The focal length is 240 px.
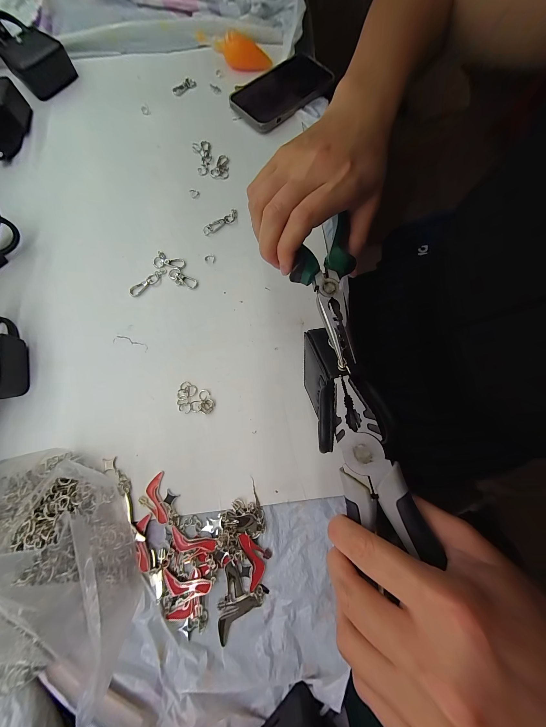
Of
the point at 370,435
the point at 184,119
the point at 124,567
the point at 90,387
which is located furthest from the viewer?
the point at 184,119

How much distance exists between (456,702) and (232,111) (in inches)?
22.90

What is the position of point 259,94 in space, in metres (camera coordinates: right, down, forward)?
(-0.021, -0.405, 0.358)

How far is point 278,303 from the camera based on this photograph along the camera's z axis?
0.292 m

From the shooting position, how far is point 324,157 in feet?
0.525

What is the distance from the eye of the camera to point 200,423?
0.847ft

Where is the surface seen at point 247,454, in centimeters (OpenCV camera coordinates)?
(-2.7, 9.6, 25.1)

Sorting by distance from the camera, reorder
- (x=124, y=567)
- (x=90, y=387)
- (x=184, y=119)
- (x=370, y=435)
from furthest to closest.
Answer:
(x=184, y=119) > (x=90, y=387) > (x=124, y=567) > (x=370, y=435)

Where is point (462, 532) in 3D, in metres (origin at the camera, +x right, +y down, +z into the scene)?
(0.103, 0.092, 0.130)

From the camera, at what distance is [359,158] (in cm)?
16.6

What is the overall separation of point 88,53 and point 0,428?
0.595m

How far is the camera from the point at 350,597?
12.2 centimetres

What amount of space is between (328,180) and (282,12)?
1.805 feet

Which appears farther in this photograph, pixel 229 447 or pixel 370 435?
pixel 229 447

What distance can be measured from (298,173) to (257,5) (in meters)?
0.538

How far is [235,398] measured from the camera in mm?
263

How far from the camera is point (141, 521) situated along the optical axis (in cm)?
23.3

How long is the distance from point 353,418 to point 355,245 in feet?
0.447

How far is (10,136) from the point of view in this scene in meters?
0.330

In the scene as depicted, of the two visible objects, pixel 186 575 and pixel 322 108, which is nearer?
pixel 186 575

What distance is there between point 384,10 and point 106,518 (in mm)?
514

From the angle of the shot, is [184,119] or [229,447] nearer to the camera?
[229,447]

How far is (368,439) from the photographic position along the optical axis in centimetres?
15.4
